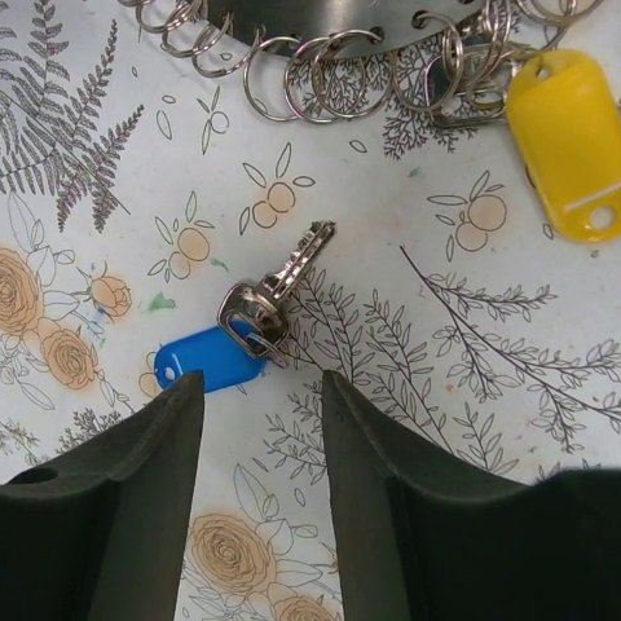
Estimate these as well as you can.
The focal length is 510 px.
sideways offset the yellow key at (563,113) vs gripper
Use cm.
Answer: 7.3cm to the right.
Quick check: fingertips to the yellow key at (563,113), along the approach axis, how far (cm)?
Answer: About 3.4cm.
